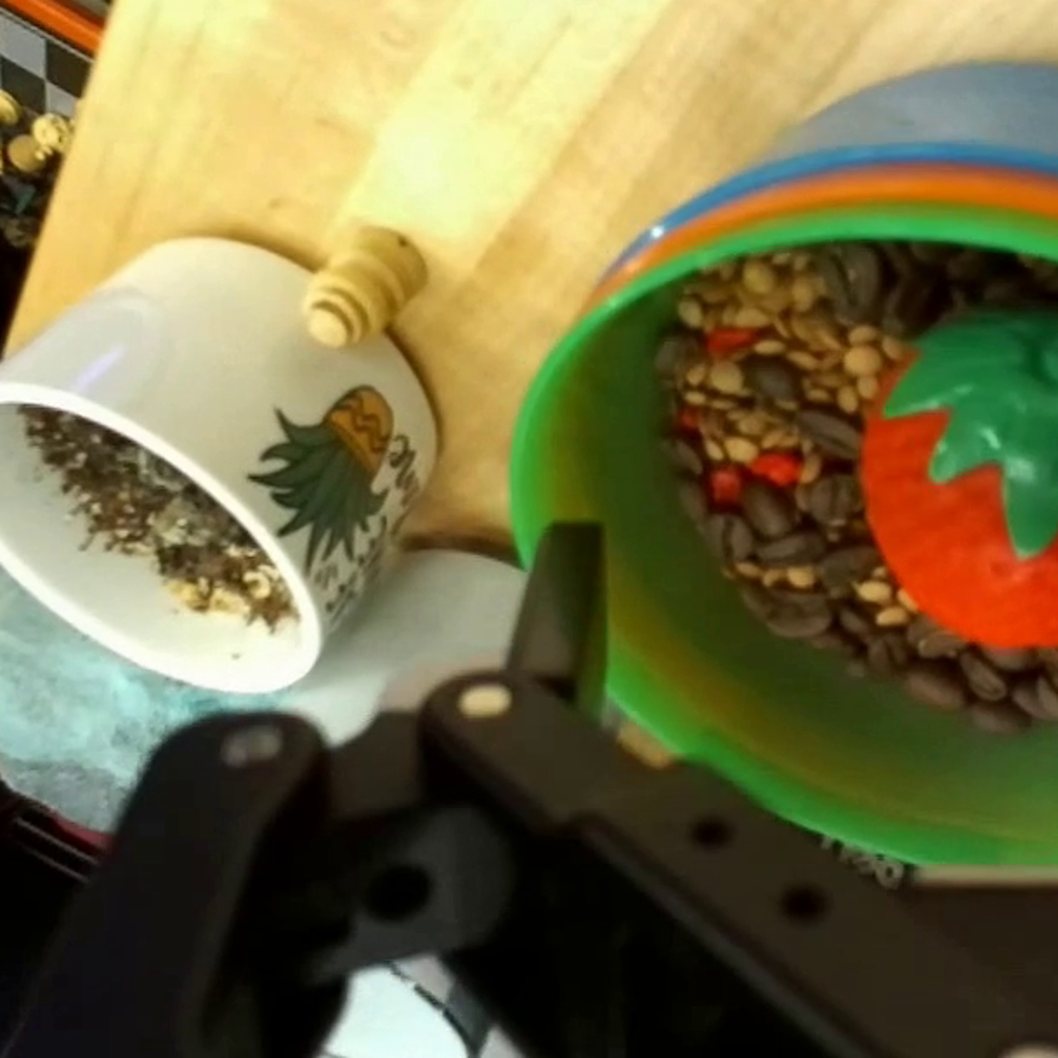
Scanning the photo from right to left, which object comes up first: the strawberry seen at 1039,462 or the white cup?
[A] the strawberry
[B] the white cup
A

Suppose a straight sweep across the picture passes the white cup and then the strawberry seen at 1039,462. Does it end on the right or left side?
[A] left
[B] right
B

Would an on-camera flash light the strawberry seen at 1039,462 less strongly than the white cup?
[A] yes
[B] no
B

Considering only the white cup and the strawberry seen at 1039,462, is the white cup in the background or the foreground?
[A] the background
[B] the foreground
A

